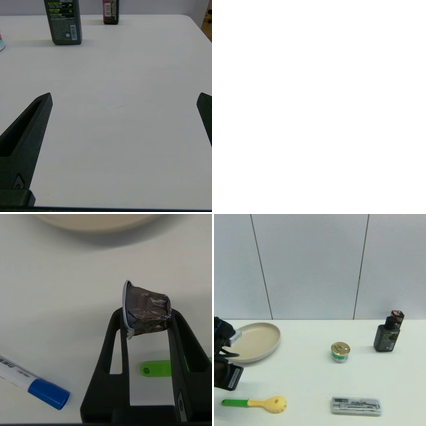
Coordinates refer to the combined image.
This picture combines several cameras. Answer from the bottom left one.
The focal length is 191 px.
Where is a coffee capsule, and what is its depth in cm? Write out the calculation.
Pixel: (150, 308)
Endpoints: (122, 311), (170, 303)
Apparent size = √((170 - 122)² + (311 - 303)²) = 49 px
Actual size ≈ 2.8 cm
Depth = focal length · actual size / apparent size = 191 · 2.8 / 49 = 10.9 cm
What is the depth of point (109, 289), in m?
0.176
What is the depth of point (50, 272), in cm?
18.4
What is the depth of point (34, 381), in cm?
19.2
